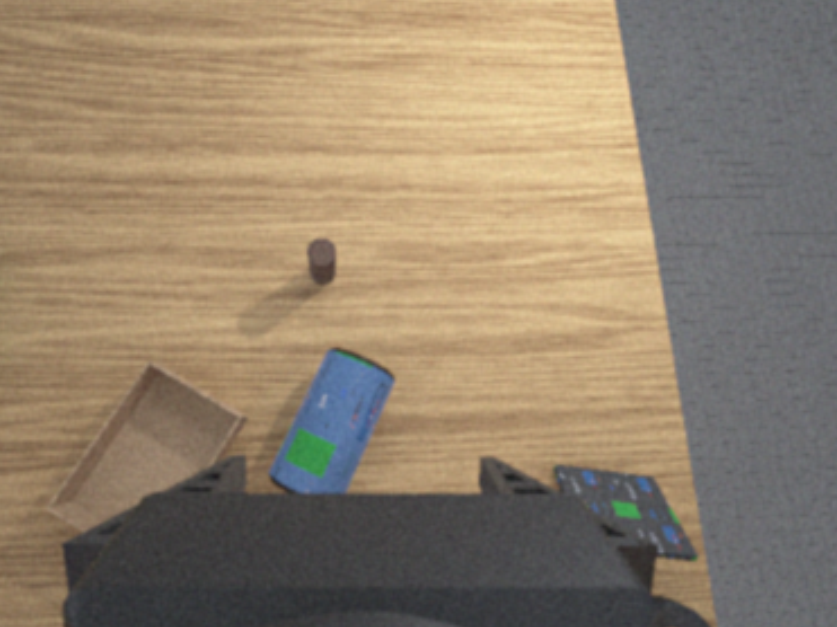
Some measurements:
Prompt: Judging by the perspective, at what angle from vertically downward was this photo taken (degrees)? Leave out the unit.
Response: 16

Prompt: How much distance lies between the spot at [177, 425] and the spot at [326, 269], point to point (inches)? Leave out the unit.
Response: 8

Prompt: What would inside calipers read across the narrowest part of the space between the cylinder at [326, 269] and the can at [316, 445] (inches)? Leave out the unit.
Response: 3

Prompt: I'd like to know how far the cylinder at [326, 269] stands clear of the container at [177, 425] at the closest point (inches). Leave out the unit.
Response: 6

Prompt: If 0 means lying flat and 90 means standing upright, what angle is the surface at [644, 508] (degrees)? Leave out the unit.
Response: 46

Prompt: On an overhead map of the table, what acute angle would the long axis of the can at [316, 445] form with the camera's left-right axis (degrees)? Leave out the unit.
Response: 67

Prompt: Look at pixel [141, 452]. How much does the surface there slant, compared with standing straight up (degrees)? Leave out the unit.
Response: 90

